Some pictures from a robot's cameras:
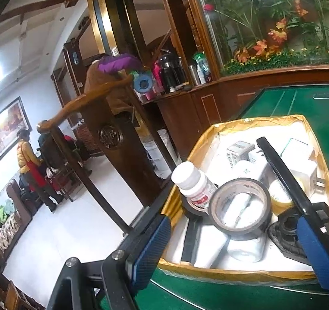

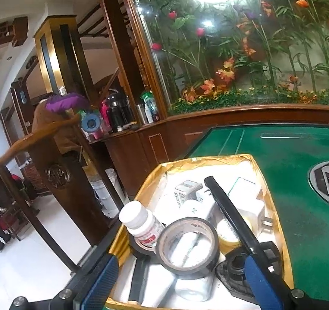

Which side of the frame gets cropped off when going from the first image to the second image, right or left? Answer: left
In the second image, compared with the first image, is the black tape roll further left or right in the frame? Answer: left
